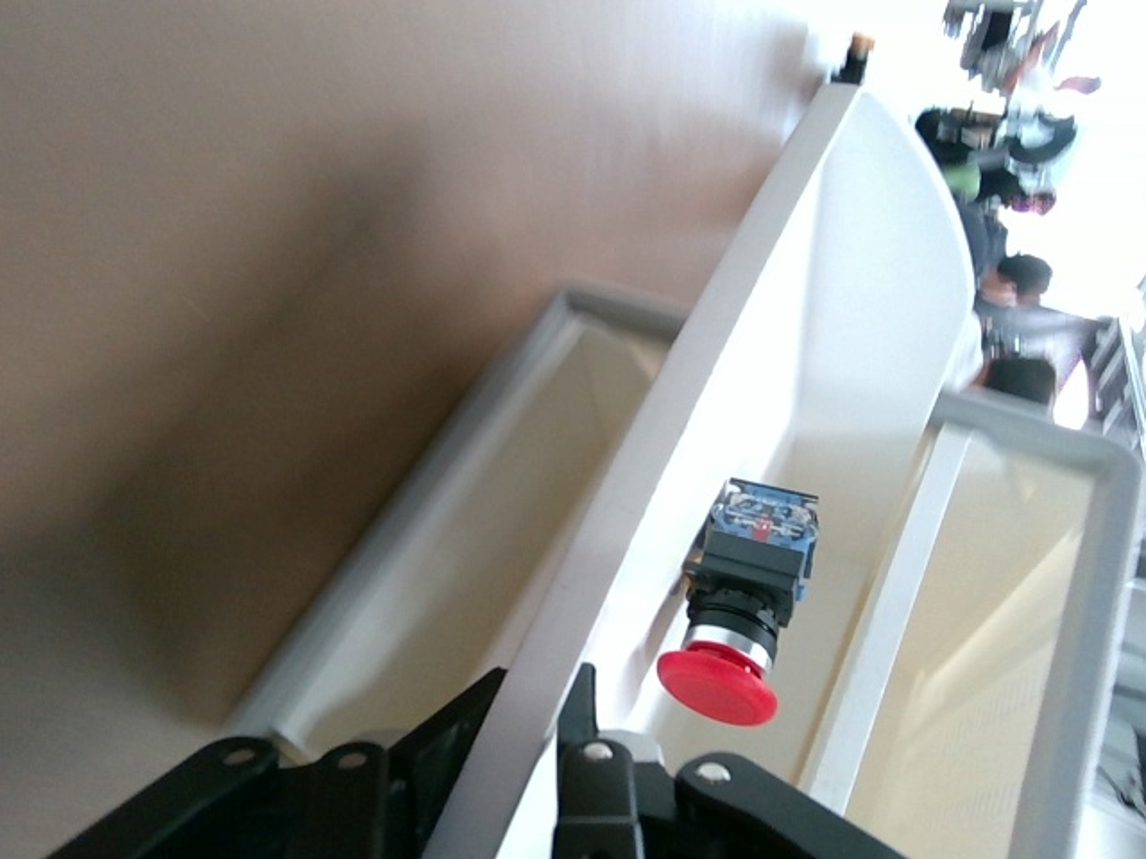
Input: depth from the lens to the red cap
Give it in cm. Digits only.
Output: 19.8
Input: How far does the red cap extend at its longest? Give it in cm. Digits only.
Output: 3.7
